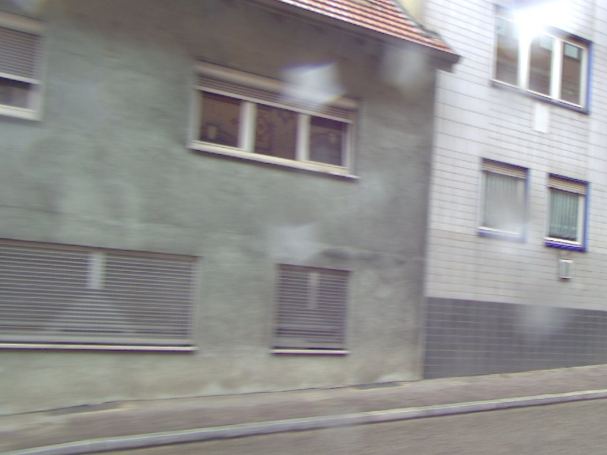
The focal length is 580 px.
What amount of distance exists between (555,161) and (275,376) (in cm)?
656

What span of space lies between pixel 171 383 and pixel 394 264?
374 cm

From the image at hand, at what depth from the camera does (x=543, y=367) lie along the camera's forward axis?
33.0 ft

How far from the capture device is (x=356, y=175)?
30.4 feet

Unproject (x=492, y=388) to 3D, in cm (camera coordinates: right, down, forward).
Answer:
(279, 230, 826)

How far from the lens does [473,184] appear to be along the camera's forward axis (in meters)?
10.1

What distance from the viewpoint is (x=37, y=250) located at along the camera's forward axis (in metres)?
7.94

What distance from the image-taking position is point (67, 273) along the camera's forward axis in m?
8.00

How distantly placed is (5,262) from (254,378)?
336 cm

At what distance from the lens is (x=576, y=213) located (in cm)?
1097

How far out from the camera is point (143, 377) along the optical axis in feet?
26.3

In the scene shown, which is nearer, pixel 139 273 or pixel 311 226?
pixel 139 273

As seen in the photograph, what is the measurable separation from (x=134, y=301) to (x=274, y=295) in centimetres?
187

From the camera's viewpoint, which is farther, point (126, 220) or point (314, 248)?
point (314, 248)

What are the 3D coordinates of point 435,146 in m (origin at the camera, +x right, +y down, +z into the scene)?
(2.26, -1.34, 9.89)

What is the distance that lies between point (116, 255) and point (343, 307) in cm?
323

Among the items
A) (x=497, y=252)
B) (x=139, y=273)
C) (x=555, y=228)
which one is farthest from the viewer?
(x=555, y=228)

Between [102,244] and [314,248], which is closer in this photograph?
[102,244]

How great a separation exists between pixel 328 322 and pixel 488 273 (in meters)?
3.12

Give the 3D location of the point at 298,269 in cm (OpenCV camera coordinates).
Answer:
(-7, 60, 889)

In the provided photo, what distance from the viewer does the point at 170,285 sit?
332 inches

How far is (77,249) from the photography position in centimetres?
798

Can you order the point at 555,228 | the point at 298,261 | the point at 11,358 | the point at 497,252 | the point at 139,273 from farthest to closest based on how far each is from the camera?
the point at 555,228
the point at 497,252
the point at 298,261
the point at 139,273
the point at 11,358
